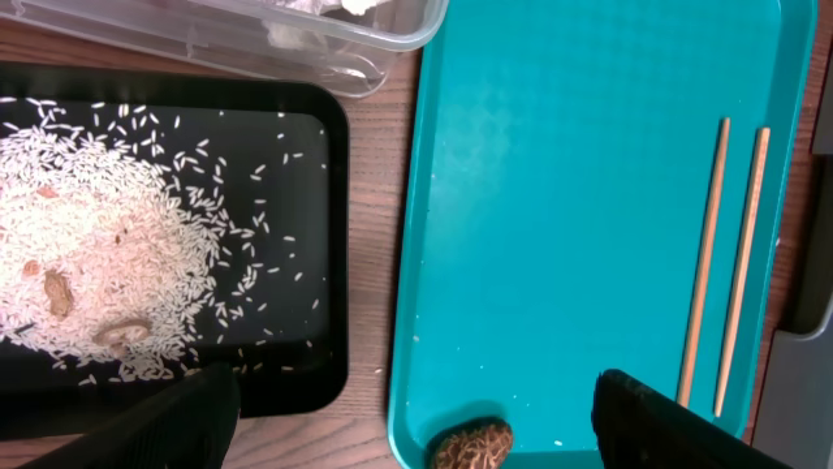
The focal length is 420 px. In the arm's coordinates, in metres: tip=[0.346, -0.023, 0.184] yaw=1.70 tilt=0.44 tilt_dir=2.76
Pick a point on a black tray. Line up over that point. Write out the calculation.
Black tray: pixel (50, 405)
Going straight down, the gripper lands at: (352, 264)
Offset right in the picture ≈ -0.174 m
Offset up in the picture ≈ -0.078 m
Picture right, in the arm's axes = (cos(yaw), sin(yaw)) = (cos(1.70), sin(1.70)) = (-0.129, 0.992)
Picture up, in the arm's axes = (-sin(yaw), cos(yaw)) = (-0.992, -0.129)
Move = offset right * picture right + offset up * picture up = -0.174 * (-0.129, 0.992) + (-0.078) * (-0.992, -0.129) = (0.100, -0.163) m
Goal = tip + move = (0.346, -0.023) + (0.100, -0.163) = (0.446, -0.186) m
Distance to move = sqrt(0.100^2 + (-0.163)^2) = 0.191 m
Lined up already (within 0.02 m)? 0.191 >= 0.02, so no
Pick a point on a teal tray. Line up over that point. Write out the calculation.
Teal tray: pixel (579, 90)
Going straight down, the gripper lands at: (352, 264)
Offset right in the picture ≈ 0.161 m
Offset up in the picture ≈ 0.122 m
Picture right, in the arm's axes = (cos(yaw), sin(yaw)) = (cos(1.70), sin(1.70)) = (-0.129, 0.992)
Picture up, in the arm's axes = (-sin(yaw), cos(yaw)) = (-0.992, -0.129)
Move = offset right * picture right + offset up * picture up = 0.161 * (-0.129, 0.992) + 0.122 * (-0.992, -0.129) = (-0.142, 0.144) m
Goal = tip + move = (0.346, -0.023) + (-0.142, 0.144) = (0.204, 0.121) m
Distance to move = sqrt((-0.142)^2 + 0.144^2) = 0.202 m
Lined up already (within 0.02 m)? 0.202 >= 0.02, so no
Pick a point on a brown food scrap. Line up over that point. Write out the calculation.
Brown food scrap: pixel (56, 285)
Going straight down, the gripper lands at: (352, 264)
Offset right in the picture ≈ -0.166 m
Offset up in the picture ≈ -0.008 m
Picture right, in the arm's axes = (cos(yaw), sin(yaw)) = (cos(1.70), sin(1.70)) = (-0.129, 0.992)
Picture up, in the arm's axes = (-sin(yaw), cos(yaw)) = (-0.992, -0.129)
Move = offset right * picture right + offset up * picture up = -0.166 * (-0.129, 0.992) + (-0.008) * (-0.992, -0.129) = (0.029, -0.164) m
Goal = tip + move = (0.346, -0.023) + (0.029, -0.164) = (0.375, -0.187) m
Distance to move = sqrt(0.029^2 + (-0.164)^2) = 0.167 m
Lined up already (within 0.02 m)? 0.167 >= 0.02, so no
